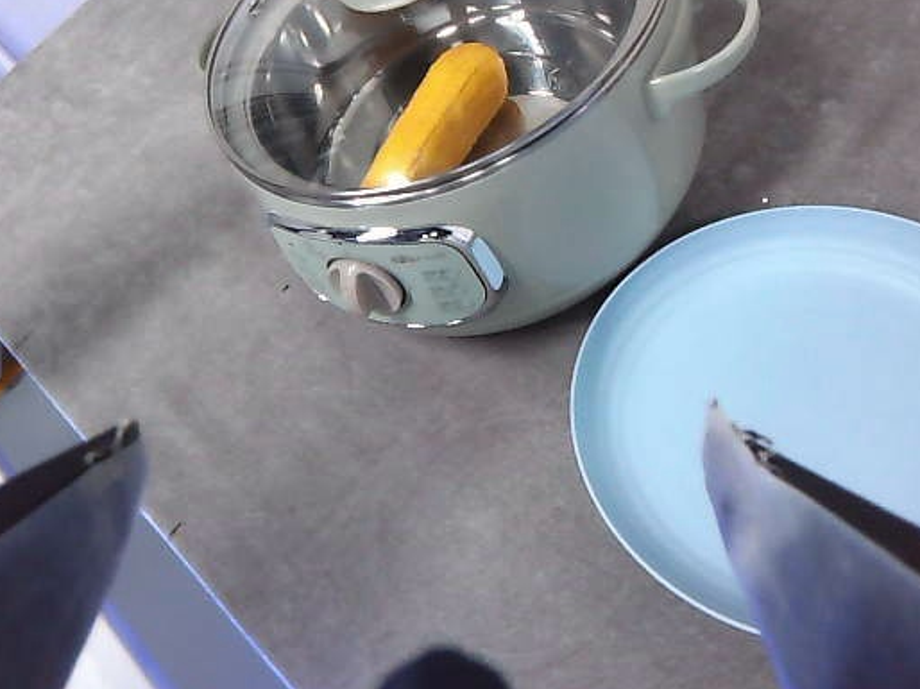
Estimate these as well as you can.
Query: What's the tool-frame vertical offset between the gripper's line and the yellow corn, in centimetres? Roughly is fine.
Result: up 1 cm
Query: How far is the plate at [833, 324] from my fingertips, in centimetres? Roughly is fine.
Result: 30 cm
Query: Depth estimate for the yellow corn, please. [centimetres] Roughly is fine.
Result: 43 cm
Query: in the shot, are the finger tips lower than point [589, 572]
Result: no
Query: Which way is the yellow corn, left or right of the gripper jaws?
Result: right
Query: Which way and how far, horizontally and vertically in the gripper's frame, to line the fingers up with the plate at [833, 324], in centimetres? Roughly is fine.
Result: right 19 cm, down 8 cm
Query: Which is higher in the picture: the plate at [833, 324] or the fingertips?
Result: the plate at [833, 324]
